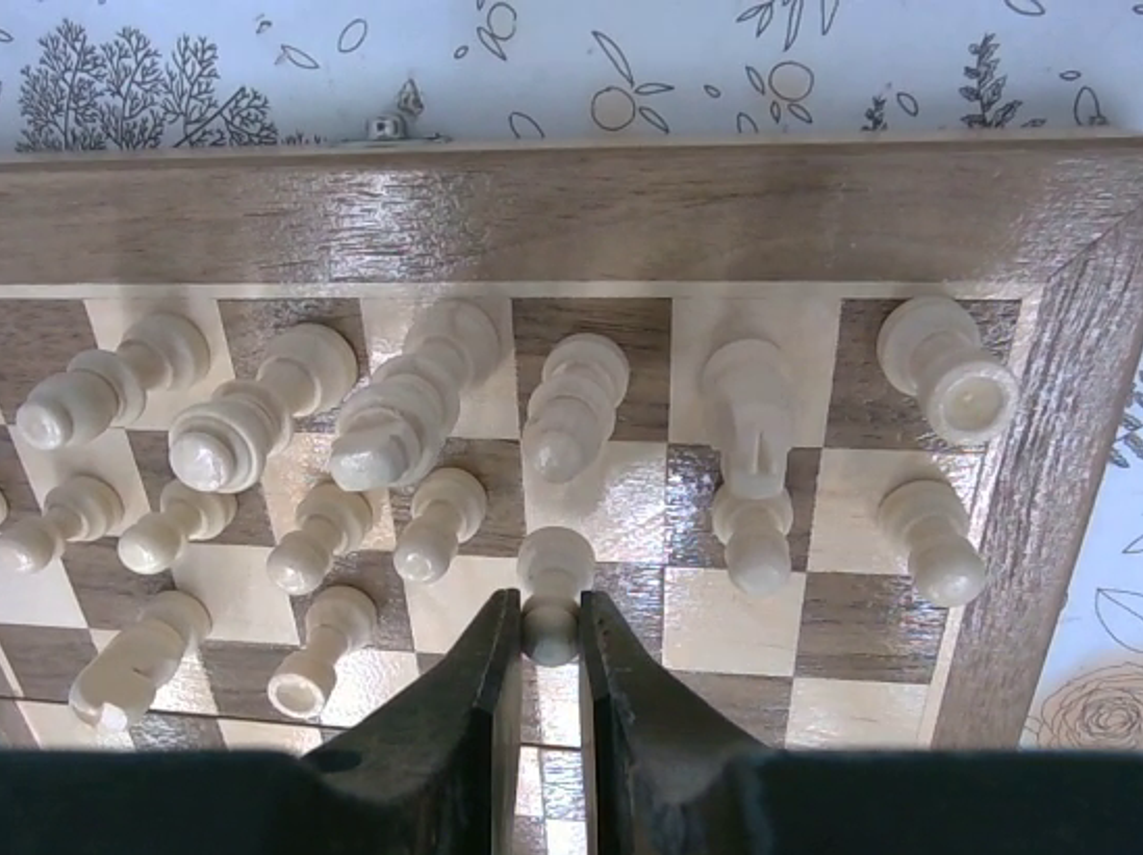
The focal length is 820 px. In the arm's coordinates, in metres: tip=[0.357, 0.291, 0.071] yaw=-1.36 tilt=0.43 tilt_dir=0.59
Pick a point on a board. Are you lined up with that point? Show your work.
Board: at (21, 265)
Where the gripper would land: (546, 614)
Offset right in the picture: about -0.115 m
Offset up in the picture: about 0.054 m
Picture right, in the arm's axes = (cos(yaw), sin(yaw)) = (cos(-1.36), sin(-1.36)) = (0.209, -0.978)
Picture up, in the arm's axes = (-sin(yaw), cos(yaw)) = (0.978, 0.209)
Move = offset right * picture right + offset up * picture up = -0.115 * (0.209, -0.978) + 0.054 * (0.978, 0.209) = (0.029, 0.124) m
New position = tip + move = (0.357, 0.291) + (0.029, 0.124) = (0.386, 0.415) m
Distance to move = sqrt(0.029^2 + 0.124^2) = 0.127 m
Lined up (within 0.02 m)? 0.127 >= 0.02, so no
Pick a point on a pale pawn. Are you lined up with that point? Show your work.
Pale pawn: at (452, 498)
Where the gripper would land: (546, 614)
Offset right in the picture: about -0.024 m
Offset up in the picture: about 0.009 m
Picture right, in the arm's axes = (cos(yaw), sin(yaw)) = (cos(-1.36), sin(-1.36)) = (0.209, -0.978)
Picture up, in the arm's axes = (-sin(yaw), cos(yaw)) = (0.978, 0.209)
Move = offset right * picture right + offset up * picture up = -0.024 * (0.209, -0.978) + 0.009 * (0.978, 0.209) = (0.004, 0.025) m
New position = tip + move = (0.357, 0.291) + (0.004, 0.025) = (0.361, 0.316) m
Distance to move = sqrt(0.004^2 + 0.025^2) = 0.025 m
Lined up (within 0.02 m)? 0.025 >= 0.02, so no
